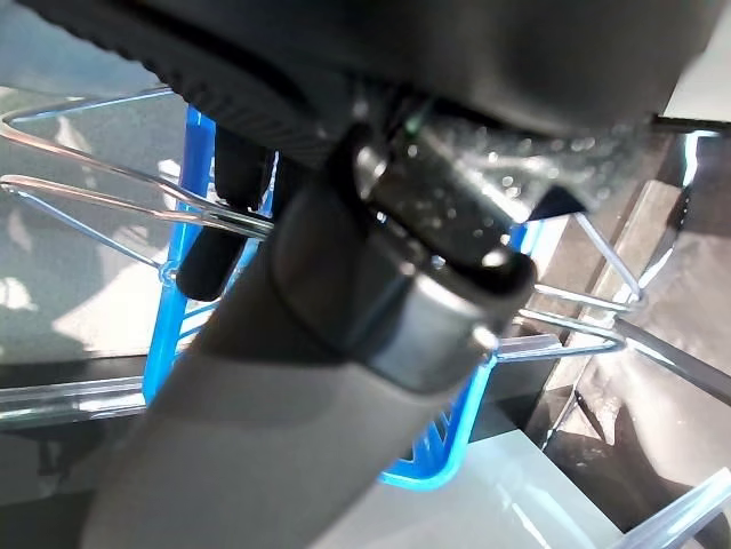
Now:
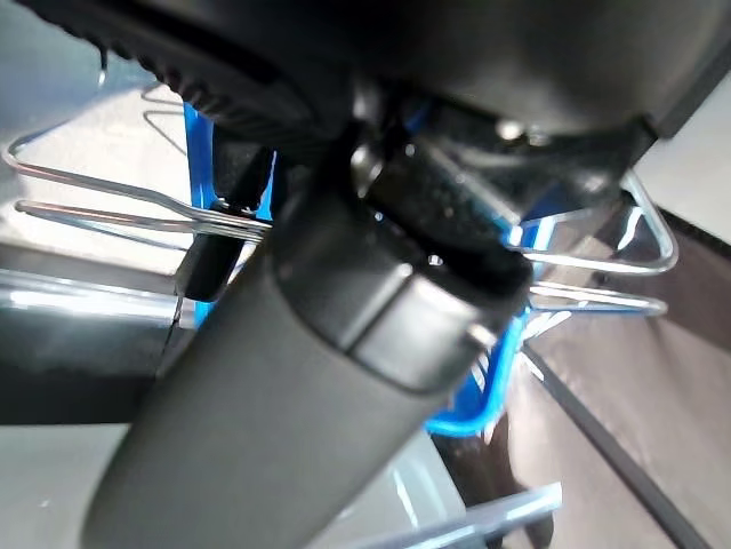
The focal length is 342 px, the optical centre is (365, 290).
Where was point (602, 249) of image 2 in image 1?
[669, 192]
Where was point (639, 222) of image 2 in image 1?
[698, 152]
